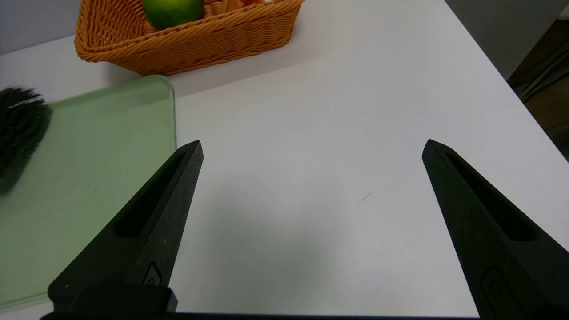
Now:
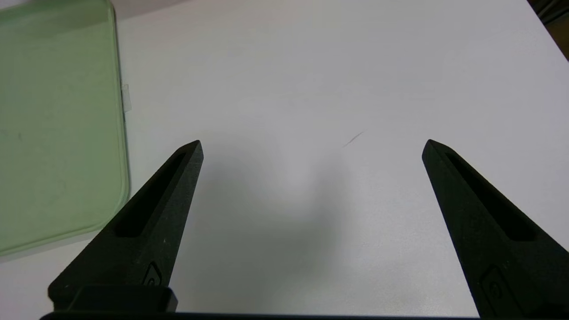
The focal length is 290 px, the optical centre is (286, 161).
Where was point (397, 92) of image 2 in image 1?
[401, 159]
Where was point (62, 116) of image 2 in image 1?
[129, 174]
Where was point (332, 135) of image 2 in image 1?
[347, 195]
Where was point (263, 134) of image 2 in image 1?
[290, 193]
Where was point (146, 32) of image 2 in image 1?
[197, 108]
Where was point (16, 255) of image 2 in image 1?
hidden
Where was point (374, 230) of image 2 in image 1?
[383, 277]
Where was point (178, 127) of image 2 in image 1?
[221, 185]
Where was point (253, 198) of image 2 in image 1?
[281, 246]
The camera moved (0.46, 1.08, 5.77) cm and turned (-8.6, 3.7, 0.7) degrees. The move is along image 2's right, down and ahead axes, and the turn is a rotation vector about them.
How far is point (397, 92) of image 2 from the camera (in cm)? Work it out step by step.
Match in image 1: (401, 159)
Lens distortion: small
Corrected for the turn = (401, 159) rotated by (8.6, -3.7, -0.7) degrees = (381, 114)
Shift in y = 114 - 92 = 22 px
Pixels from centre = 114 - 161 = -47 px
Depth = (focal length * move down - pixels from centre * move ahead) / shift = (290 * 1.08 - (-47) * 5.77) / 22 = (313.2 - (-271.19)) / 22 = 584.39 / 22 = 26.6 cm
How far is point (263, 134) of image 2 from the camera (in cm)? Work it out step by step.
Match in image 1: (290, 193)
Lens distortion: small
Corrected for the turn = (290, 193) rotated by (8.6, -3.7, -0.7) degrees = (271, 149)
Shift in y = 149 - 134 = 15 px
Pixels from centre = 149 - 161 = -12 px
Depth = (focal length * move down - pixels from centre * move ahead) / shift = (290 * 1.08 - (-12) * 5.77) / 15 = (313.2 - (-69.24)) / 15 = 382.44 / 15 = 25.5 cm
